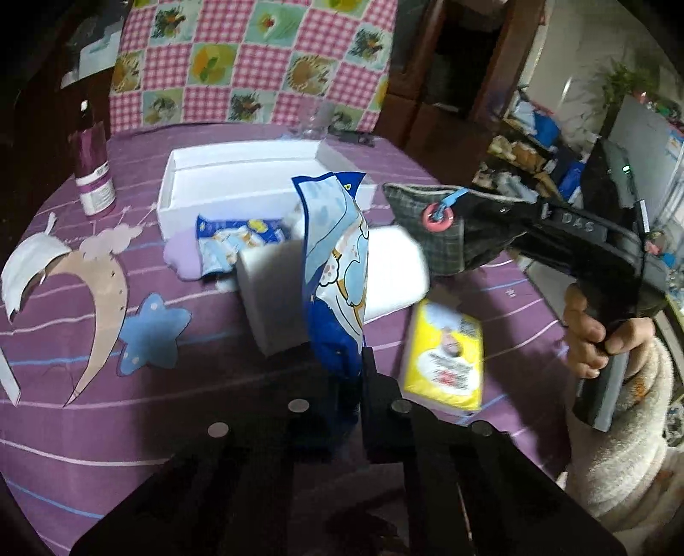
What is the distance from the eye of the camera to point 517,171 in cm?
111.7

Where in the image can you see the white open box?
[252, 171]

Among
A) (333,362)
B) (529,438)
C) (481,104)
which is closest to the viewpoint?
(333,362)

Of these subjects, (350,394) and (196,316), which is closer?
(350,394)

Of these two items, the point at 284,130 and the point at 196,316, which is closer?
the point at 196,316

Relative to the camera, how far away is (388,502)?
13.1 cm

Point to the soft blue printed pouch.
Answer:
(334, 274)

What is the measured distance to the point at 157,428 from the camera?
128 mm

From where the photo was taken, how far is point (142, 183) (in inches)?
11.94

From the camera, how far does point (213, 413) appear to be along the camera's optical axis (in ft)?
0.49

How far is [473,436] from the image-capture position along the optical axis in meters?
0.06

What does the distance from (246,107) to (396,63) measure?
430 millimetres

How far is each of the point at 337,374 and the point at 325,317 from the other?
24 mm

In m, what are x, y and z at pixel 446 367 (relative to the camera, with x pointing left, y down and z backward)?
(-0.074, 0.060, -0.181)

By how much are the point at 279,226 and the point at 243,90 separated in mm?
507

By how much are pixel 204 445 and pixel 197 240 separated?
0.704 ft

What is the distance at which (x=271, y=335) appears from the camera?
0.543 feet

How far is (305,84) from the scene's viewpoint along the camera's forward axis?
0.50m

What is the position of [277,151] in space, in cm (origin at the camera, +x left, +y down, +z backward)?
(12.2, -23.6, -40.1)
